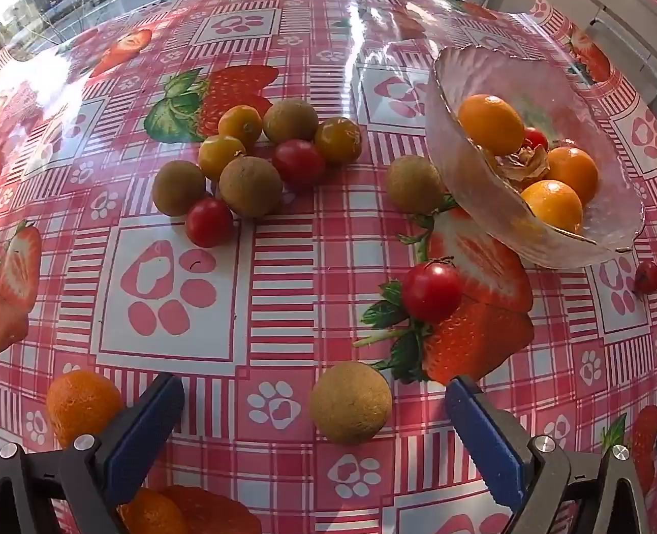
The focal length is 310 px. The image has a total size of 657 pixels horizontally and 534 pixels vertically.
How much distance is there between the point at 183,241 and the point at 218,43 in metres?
0.183

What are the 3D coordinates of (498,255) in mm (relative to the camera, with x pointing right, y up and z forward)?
(81, 6, 133)

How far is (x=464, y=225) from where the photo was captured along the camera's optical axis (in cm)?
13.9

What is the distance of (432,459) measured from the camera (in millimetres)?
99

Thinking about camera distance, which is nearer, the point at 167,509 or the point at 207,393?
the point at 167,509

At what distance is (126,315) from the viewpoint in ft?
0.377

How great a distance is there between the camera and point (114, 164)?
146 mm

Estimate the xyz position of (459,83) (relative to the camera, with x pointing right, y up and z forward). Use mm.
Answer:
(68, 96, 132)

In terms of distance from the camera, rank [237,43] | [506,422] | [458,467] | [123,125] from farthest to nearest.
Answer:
[237,43] → [123,125] → [458,467] → [506,422]

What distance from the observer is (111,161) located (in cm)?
14.7

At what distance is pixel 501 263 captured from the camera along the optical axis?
132mm

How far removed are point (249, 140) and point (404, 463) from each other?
15.6 cm

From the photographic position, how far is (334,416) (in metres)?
0.090

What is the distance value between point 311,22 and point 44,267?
0.885ft

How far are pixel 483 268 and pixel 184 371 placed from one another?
0.442 feet

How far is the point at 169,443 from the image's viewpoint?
0.097 meters

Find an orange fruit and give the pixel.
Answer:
(155, 528)

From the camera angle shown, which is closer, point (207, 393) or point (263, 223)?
point (207, 393)
